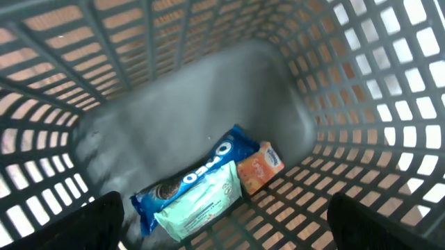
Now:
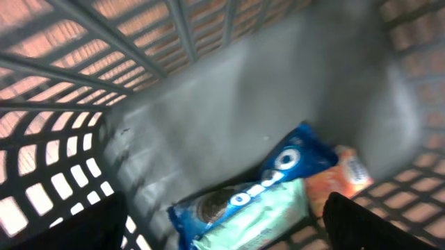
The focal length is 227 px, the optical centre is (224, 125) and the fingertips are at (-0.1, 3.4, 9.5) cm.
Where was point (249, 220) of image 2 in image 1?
[197, 196]
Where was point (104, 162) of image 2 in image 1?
[75, 159]
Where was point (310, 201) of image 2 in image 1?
[242, 181]
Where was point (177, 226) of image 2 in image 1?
[139, 209]
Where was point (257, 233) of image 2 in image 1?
[204, 204]
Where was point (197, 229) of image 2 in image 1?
[157, 206]
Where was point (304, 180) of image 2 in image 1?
[236, 163]
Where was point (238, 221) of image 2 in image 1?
[189, 197]
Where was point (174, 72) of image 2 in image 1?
[138, 87]
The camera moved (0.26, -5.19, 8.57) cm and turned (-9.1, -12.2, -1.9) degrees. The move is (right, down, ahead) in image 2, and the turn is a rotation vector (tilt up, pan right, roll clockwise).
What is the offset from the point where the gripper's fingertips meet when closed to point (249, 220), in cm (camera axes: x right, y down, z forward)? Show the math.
In image 1: (197, 196)
Lens distortion: small
Without the rotation = (197, 196) rotated by (9.1, 12.2, 1.9) degrees = (244, 158)
Parallax in y = 158 - 220 = -62 px
Pixels from centre = 158 - 125 = 33 px
Depth = (focal length * move down - pixels from centre * move ahead) / parallax = (227 * (-5.19) - 33 * 8.57) / (-62) = (-1178.13 - 282.81) / (-62) = -1460.94 / (-62) = 23.6 cm
Right of the camera: about 2.6 cm
Down from the camera: about 10.0 cm
Offset = (right, down, depth) - fingertips = (2.6, 10.0, 23.6) - (-0.1, 3.4, 9.5) = (2.7, 6.6, 14.1) cm
Between the fingers? no
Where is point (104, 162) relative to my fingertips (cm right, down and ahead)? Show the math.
In image 1: (75, 159)
Lens distortion: small
Without the rotation = (75, 159) rotated by (9.1, 12.2, 1.9) degrees = (137, 117)
Parallax in y = 117 - 162 = -45 px
Pixels from centre = 117 - 125 = -8 px
Depth = (focal length * move down - pixels from centre * move ahead) / parallax = (227 * (-5.19) - (-8) * 8.57) / (-45) = (-1178.13 - (-68.56)) / (-45) = -1109.57 / (-45) = 24.7 cm
Right of the camera = (x - centre x) * depth / focal length = (104 - 224) * 24.7 / 227 = -13.1 cm
Down from the camera = (y - centre y) * depth / focal length = (162 - 125) * 24.7 / 227 = 4.0 cm
Offset = (right, down, depth) - fingertips = (-13.1, 4.0, 24.7) - (-0.1, 3.4, 9.5) = (-13.0, 0.6, 15.2) cm
Between the fingers? no
